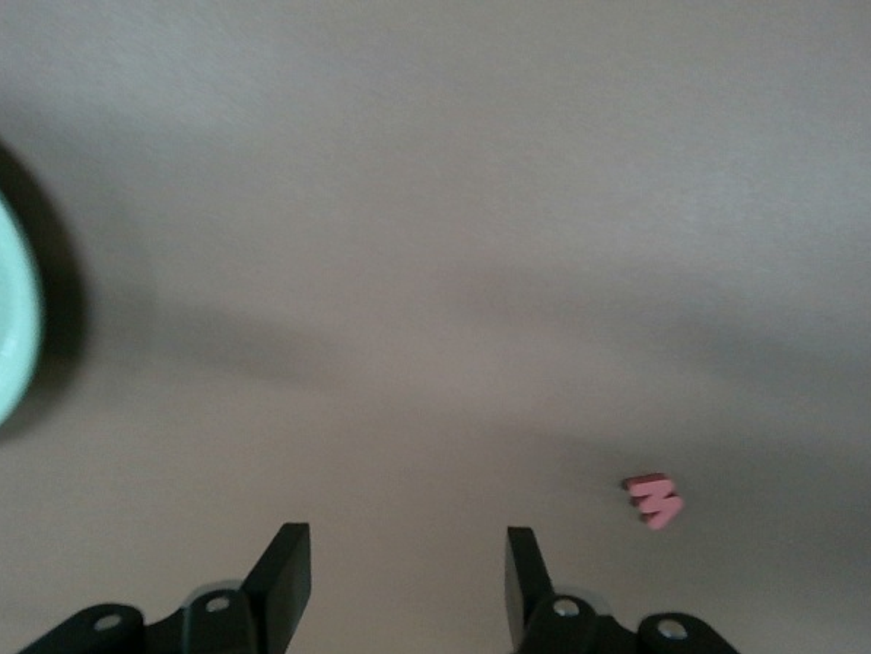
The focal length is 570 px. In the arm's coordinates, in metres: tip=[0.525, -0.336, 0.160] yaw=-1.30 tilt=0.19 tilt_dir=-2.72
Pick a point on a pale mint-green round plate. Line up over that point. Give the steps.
Pale mint-green round plate: pixel (5, 276)
Where the gripper would land: (415, 385)
Error right in the picture ≈ -0.215 m
Error up in the picture ≈ 0.068 m
Picture right, in the arm's axes = (cos(yaw), sin(yaw)) = (cos(-1.30), sin(-1.30)) = (0.267, -0.964)
Picture up, in the arm's axes = (-sin(yaw), cos(yaw)) = (0.964, 0.267)
Move = error right × picture right + error up × picture up = -0.215 × (0.267, -0.964) + 0.068 × (0.964, 0.267) = (0.008, 0.225) m
New position = tip + move = (0.525, -0.336) + (0.008, 0.225) = (0.533, -0.111) m
Length of the move = √(0.008² + 0.225²) = 0.225 m
Lined up to begin with (within 0.02 m)? 0.225 ≥ 0.02, so no
